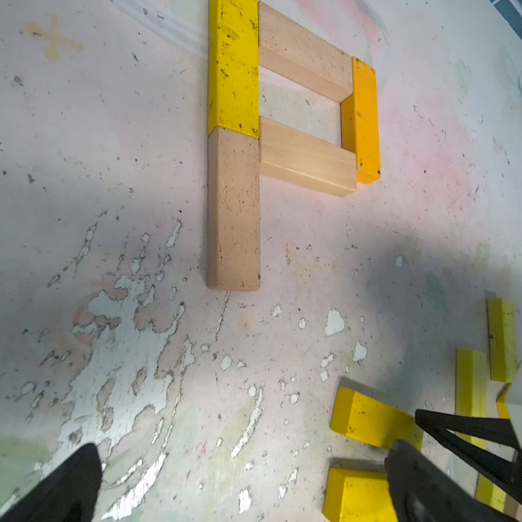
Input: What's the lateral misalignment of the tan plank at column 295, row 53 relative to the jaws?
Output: 36 mm right to line up with the tan plank at column 295, row 53.
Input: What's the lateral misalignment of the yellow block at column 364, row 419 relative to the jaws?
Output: 86 mm right to line up with the yellow block at column 364, row 419.
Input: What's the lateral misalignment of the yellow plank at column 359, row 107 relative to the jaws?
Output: 93 mm right to line up with the yellow plank at column 359, row 107.
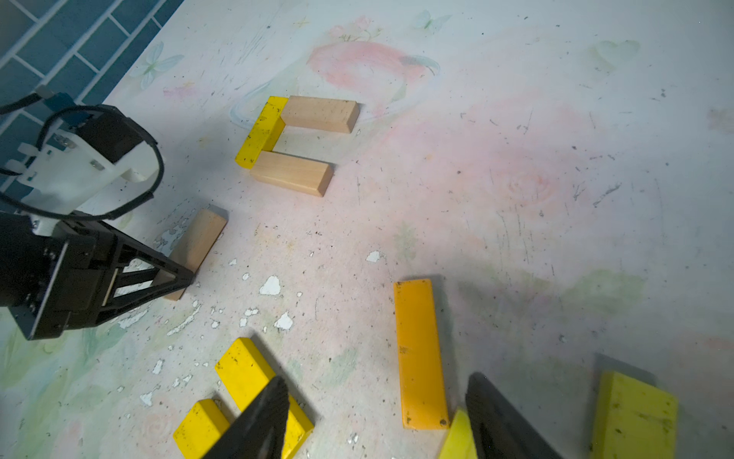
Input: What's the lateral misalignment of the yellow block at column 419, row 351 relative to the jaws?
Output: 33 mm right to line up with the yellow block at column 419, row 351.
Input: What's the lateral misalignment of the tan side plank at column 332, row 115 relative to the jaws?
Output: 43 mm left to line up with the tan side plank at column 332, row 115.
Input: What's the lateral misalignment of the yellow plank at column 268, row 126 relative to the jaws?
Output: 121 mm left to line up with the yellow plank at column 268, row 126.
